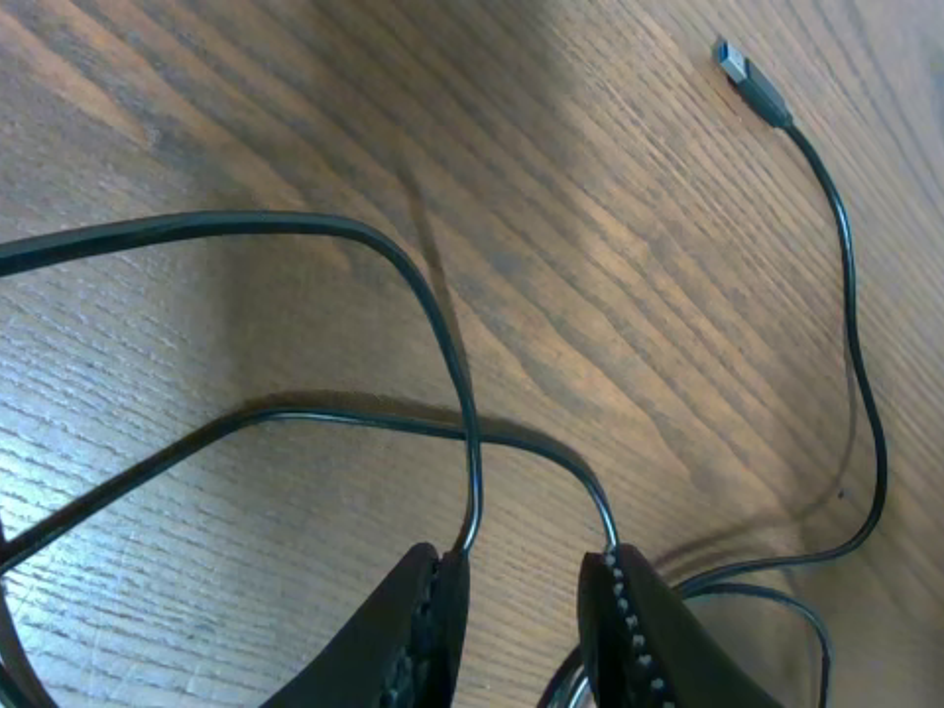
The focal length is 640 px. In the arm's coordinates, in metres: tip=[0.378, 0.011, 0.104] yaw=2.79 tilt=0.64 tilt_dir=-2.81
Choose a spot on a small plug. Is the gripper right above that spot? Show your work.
Small plug: pixel (750, 81)
Spot straight below the gripper: (337, 444)
Error right in the picture ≈ 0.162 m
Error up in the picture ≈ 0.134 m
Picture right, in the arm's axes = (cos(yaw), sin(yaw)) = (cos(2.79), sin(2.79)) = (-0.939, 0.344)
Picture up, in the arm's axes = (-sin(yaw), cos(yaw)) = (-0.344, -0.939)
Move = error right × picture right + error up × picture up = 0.162 × (-0.939, 0.344) + 0.134 × (-0.344, -0.939) = (-0.198, -0.070) m
Goal = tip + move = (0.378, 0.011) + (-0.198, -0.070) = (0.180, -0.059) m
Distance to move = √((-0.198)² + (-0.070)²) = 0.210 m
Lined up (within 0.02 m)? 0.210 ≥ 0.02, so no
